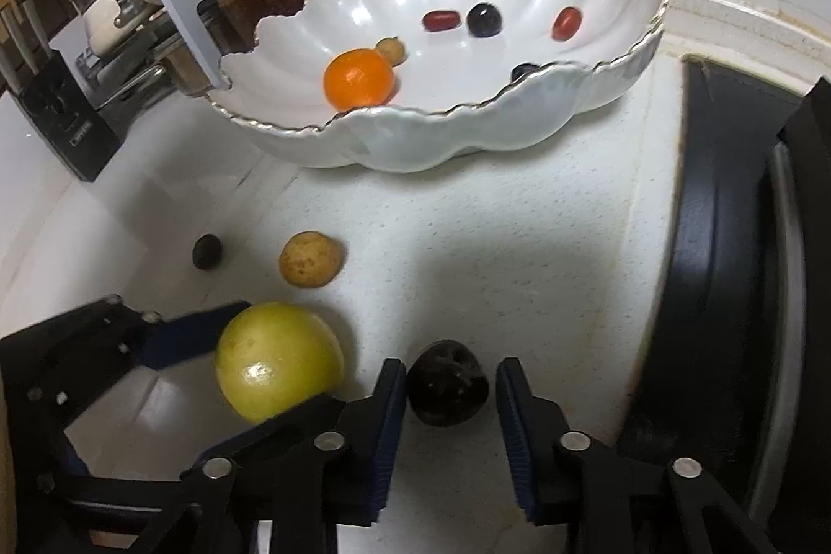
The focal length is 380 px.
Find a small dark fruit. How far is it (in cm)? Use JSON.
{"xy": [446, 381], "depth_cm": 11.2}
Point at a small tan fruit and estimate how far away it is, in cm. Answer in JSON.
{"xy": [312, 257], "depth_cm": 15.5}
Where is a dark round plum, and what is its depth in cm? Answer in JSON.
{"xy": [484, 22], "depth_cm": 24.3}
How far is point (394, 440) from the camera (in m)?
0.094
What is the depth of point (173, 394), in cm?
15.4
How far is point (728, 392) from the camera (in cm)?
10.5
